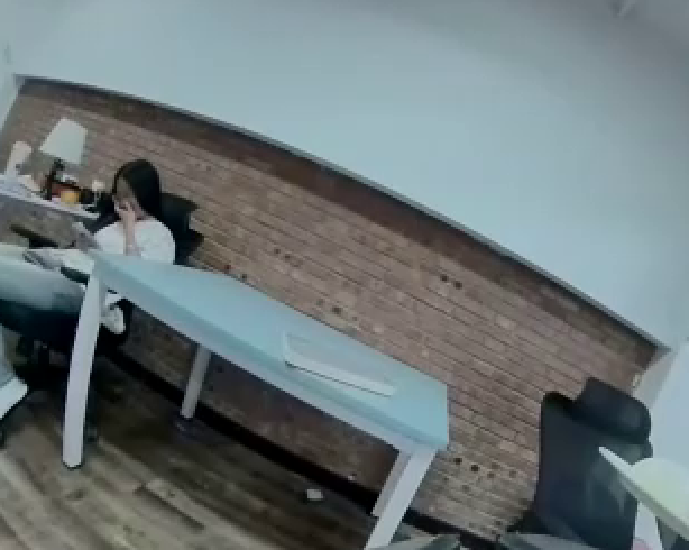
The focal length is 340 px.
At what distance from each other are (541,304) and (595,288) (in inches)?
10.64

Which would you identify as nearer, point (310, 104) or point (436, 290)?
point (436, 290)

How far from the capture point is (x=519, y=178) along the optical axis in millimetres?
1423

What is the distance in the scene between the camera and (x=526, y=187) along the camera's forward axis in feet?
4.621

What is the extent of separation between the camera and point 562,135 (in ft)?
4.605

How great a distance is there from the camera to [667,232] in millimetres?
1191

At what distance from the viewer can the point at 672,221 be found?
1191mm

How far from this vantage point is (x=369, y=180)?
160.8 centimetres

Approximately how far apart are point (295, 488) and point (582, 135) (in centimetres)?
221.1

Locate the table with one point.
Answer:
(259, 333)

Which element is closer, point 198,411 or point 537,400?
point 537,400

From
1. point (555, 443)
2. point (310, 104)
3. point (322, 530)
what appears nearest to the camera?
point (555, 443)

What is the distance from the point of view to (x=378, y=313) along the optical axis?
163.0 centimetres

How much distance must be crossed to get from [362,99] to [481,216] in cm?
80.6

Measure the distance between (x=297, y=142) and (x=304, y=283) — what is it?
0.669m

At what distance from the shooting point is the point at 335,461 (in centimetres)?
158.2

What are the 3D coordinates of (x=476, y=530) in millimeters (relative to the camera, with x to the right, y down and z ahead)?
(610, 1326, 1339)

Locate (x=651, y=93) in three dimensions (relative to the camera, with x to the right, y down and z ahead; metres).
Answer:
(1.481, -1.124, 1.316)
